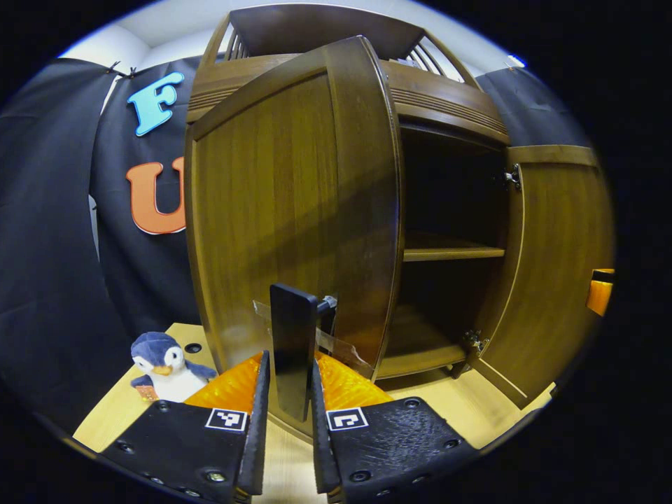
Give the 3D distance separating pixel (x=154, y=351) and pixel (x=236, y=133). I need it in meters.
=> 0.39 meters
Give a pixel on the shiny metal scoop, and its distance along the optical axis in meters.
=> I can't spot any shiny metal scoop.
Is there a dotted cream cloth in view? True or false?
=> false
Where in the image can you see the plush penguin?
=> (x=164, y=363)
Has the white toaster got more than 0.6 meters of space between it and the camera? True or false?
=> There isn't a white toaster in this view.
